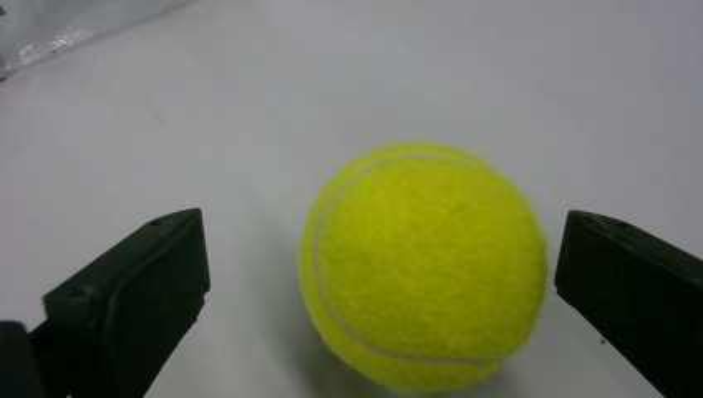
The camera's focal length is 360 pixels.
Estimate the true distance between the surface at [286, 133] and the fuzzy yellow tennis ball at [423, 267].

4.5 inches.

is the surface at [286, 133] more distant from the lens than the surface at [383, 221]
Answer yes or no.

Yes.

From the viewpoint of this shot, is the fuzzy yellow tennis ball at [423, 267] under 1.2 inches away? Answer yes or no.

No.

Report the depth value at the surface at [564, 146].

6.4 inches.

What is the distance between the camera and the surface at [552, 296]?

5.2 inches.

